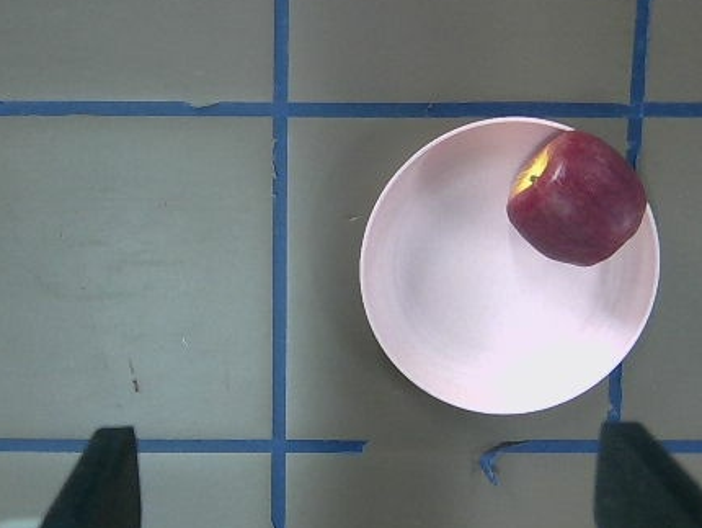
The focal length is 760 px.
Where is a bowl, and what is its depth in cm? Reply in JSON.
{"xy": [498, 327], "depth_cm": 52.9}
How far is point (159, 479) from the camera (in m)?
0.551
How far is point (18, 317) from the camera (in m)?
0.532
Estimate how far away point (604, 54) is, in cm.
50.7
